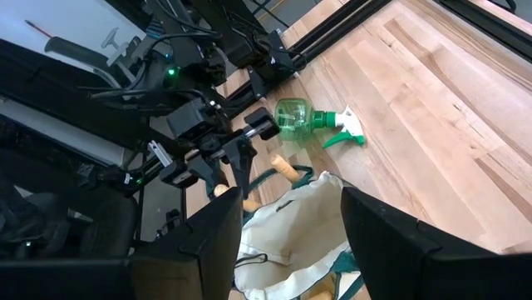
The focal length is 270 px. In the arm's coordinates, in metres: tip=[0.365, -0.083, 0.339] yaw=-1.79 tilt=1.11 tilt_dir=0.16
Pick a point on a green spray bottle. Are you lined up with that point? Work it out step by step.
Green spray bottle: at (298, 119)
Where the gripper would land if it went straight down: (442, 293)
Error right in the picture ≈ -0.143 m
Error up in the picture ≈ 0.307 m
Picture right, in the arm's axes = (cos(yaw), sin(yaw)) = (cos(-1.79), sin(-1.79)) = (-0.217, -0.976)
Picture up, in the arm's axes = (-sin(yaw), cos(yaw)) = (0.976, -0.217)
Move = error right * picture right + error up * picture up = -0.143 * (-0.217, -0.976) + 0.307 * (0.976, -0.217) = (0.331, 0.073) m
Target = tip + move = (0.365, -0.083) + (0.331, 0.073) = (0.696, -0.010) m
Distance to move = sqrt(0.331^2 + 0.073^2) = 0.339 m
Lined up (within 0.02 m)? 0.339 >= 0.02, so no
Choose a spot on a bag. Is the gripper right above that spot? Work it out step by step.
Bag: at (296, 263)
Where the gripper would land if it went straight down: (442, 293)
Error right in the picture ≈ -0.203 m
Error up in the picture ≈ 0.059 m
Picture right, in the arm's axes = (cos(yaw), sin(yaw)) = (cos(-1.79), sin(-1.79)) = (-0.217, -0.976)
Picture up, in the arm's axes = (-sin(yaw), cos(yaw)) = (0.976, -0.217)
Move = error right * picture right + error up * picture up = -0.203 * (-0.217, -0.976) + 0.059 * (0.976, -0.217) = (0.102, 0.185) m
Target = tip + move = (0.365, -0.083) + (0.102, 0.185) = (0.467, 0.102) m
Distance to move = sqrt(0.102^2 + 0.185^2) = 0.211 m
Lined up (within 0.02 m)? 0.211 >= 0.02, so no
